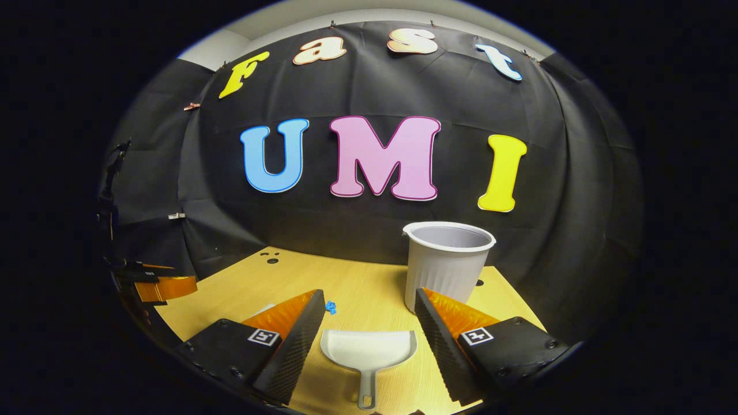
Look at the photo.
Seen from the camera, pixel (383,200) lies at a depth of 647 millimeters.
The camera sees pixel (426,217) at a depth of 638 millimeters.
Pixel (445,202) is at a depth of 607 millimeters.
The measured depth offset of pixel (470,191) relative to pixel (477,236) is 133 millimeters.
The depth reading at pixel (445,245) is 520 millimeters.
